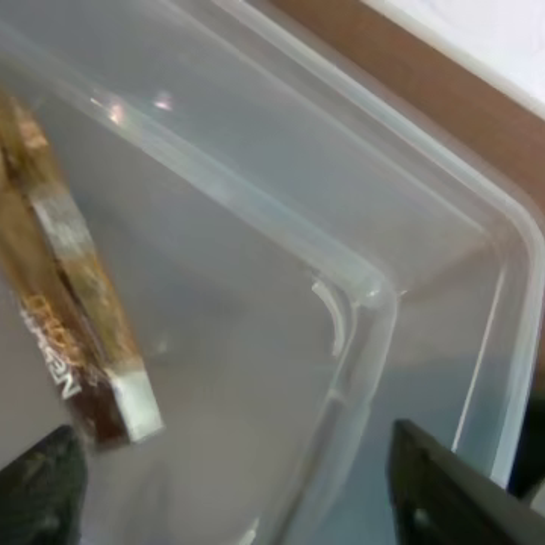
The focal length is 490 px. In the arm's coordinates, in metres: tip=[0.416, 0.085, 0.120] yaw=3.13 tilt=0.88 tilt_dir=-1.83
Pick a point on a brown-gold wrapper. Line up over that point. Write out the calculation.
Brown-gold wrapper: pixel (38, 236)
Spot straight below the gripper: (151, 462)
Gap right in the picture ~ -0.057 m
Gap up in the picture ~ 0.086 m
Picture right, in the arm's axes = (cos(yaw), sin(yaw)) = (cos(3.13), sin(3.13)) = (-1.000, 0.012)
Picture up, in the arm's axes = (-sin(yaw), cos(yaw)) = (-0.012, -1.000)
Move = gap right * picture right + gap up * picture up = -0.057 * (-1.000, 0.012) + 0.086 * (-0.012, -1.000) = (0.056, -0.087) m
New position = tip + move = (0.416, 0.085) + (0.056, -0.087) = (0.472, -0.002) m
Distance to move = sqrt(0.056**2 + (-0.087)**2) = 0.103 m
Already lined up (within 0.02 m)? 0.103 >= 0.02, so no
